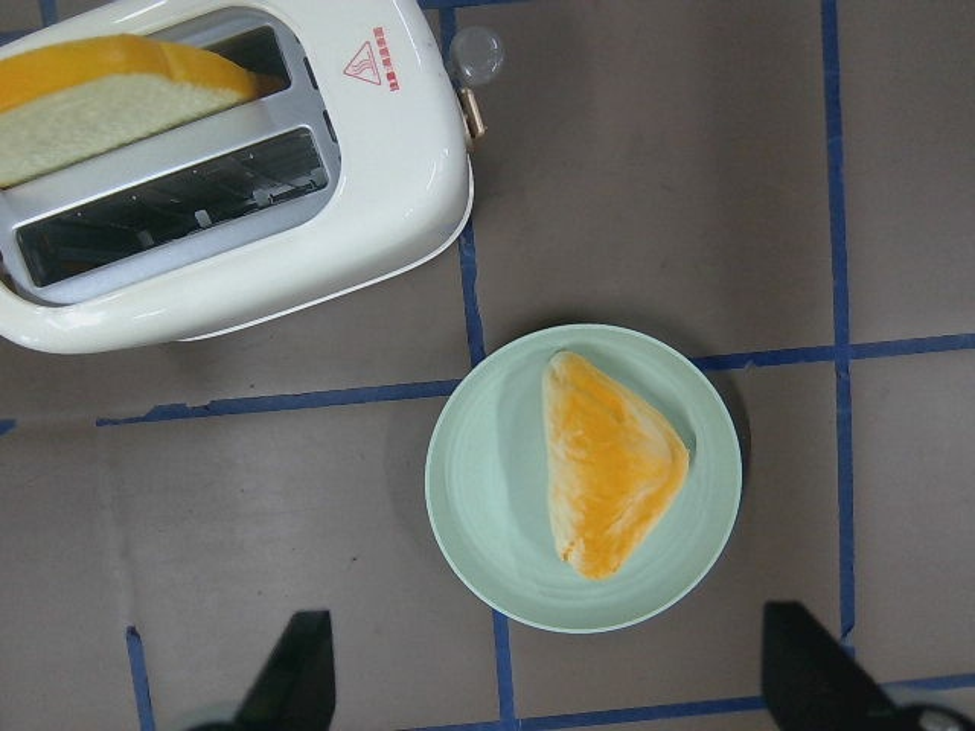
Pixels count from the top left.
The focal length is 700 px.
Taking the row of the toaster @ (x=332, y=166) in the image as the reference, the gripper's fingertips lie below it.
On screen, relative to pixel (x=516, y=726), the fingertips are higher.
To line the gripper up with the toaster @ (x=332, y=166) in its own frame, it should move 7.7 cm left and 12.8 cm up.
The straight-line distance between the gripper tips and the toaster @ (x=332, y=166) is 20.5 cm.
